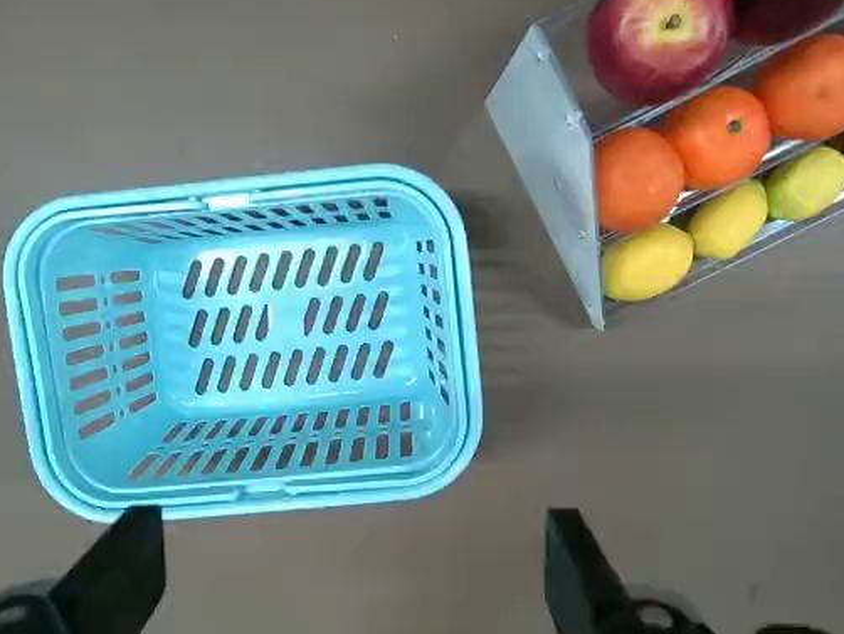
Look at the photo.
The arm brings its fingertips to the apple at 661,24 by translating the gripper 15cm to the right, 18cm up and 22cm forward.
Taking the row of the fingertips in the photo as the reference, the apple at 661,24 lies above it.
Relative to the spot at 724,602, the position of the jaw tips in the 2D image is higher.
